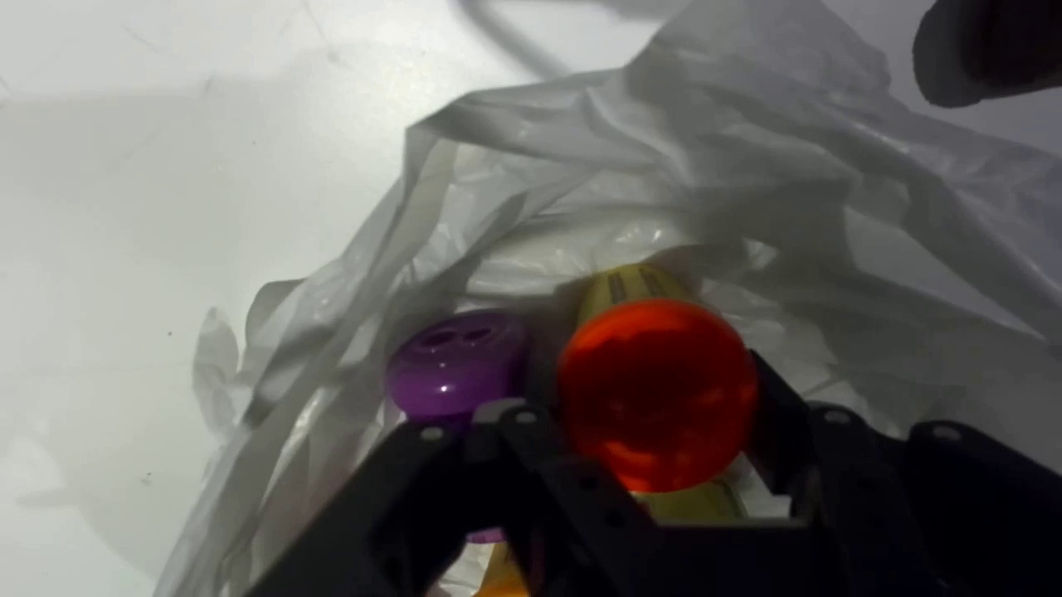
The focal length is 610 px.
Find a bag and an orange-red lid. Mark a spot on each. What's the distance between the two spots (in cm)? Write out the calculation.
Bag: at (728, 162), depth ≈ 12.2 cm
Orange-red lid: at (654, 371), depth ≈ 14.4 cm
Offset across the image ≈ 4.6 cm
Depth offset = 14.4 - 12.2 = 2.2 cm
Total distance = √(offset across the image² + depth offset²) = √(4.6² + 2.2²) = 5.1 cm
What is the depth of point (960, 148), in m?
0.109
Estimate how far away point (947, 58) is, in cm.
16.2
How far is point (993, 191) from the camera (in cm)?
10.8
